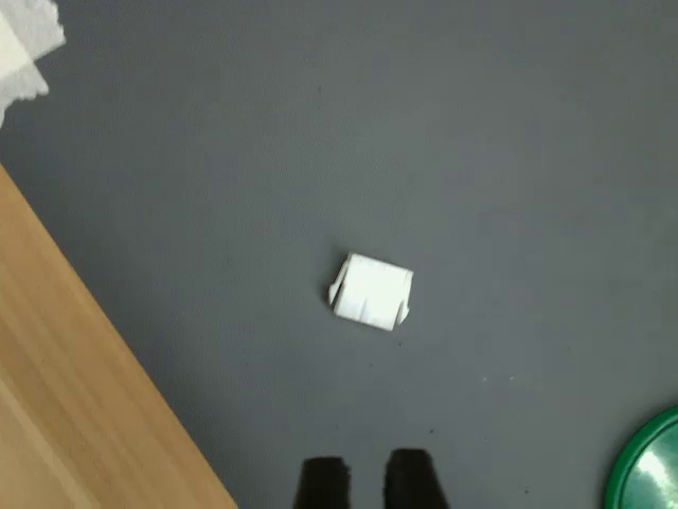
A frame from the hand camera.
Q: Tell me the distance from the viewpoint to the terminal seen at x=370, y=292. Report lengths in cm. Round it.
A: It's about 25 cm away.
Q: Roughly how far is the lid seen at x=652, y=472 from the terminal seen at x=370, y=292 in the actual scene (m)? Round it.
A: It comes to 0.15 m.
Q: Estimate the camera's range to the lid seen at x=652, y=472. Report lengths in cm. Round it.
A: Roughly 28 cm.
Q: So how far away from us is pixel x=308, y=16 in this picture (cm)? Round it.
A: Roughly 25 cm.
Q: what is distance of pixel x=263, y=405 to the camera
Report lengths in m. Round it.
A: Somewhere near 0.25 m.
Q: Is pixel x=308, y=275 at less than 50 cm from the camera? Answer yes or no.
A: Yes
